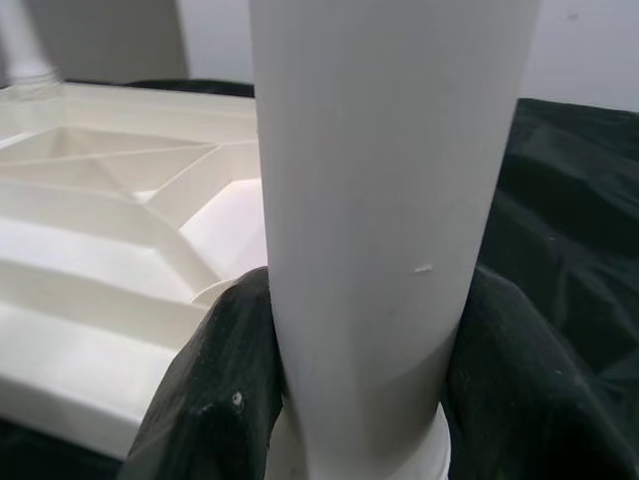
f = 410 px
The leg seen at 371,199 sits fifty-four millimetres from the camera.
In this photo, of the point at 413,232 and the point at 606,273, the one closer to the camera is the point at 413,232.
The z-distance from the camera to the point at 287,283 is sixty-two millimetres.
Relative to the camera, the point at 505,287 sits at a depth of sixty-eight millimetres.
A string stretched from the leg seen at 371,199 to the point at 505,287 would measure thirty-one millimetres.
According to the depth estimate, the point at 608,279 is one hundred seventy millimetres from the camera.
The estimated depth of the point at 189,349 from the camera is sixty-six millimetres.
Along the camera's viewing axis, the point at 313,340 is sixty-four millimetres out.
